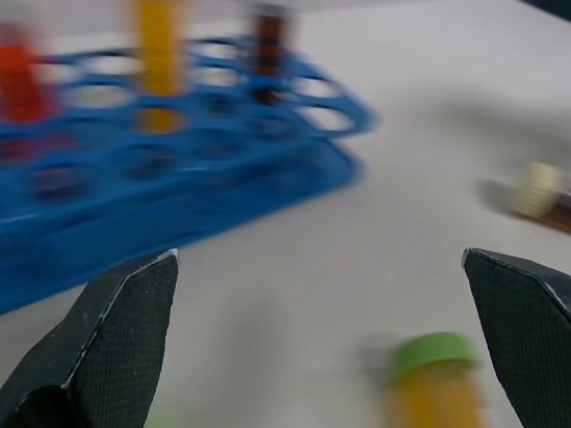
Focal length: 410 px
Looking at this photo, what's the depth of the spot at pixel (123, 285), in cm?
Roughly 7.2 cm.

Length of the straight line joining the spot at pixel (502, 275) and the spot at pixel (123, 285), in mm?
Roughly 73 mm.

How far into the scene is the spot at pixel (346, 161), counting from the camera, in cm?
Roughly 27.3 cm.

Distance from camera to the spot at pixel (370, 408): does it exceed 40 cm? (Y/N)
N.

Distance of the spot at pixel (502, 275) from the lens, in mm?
Roughly 83 mm.

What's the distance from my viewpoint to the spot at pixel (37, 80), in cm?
Roughly 18.9 cm.

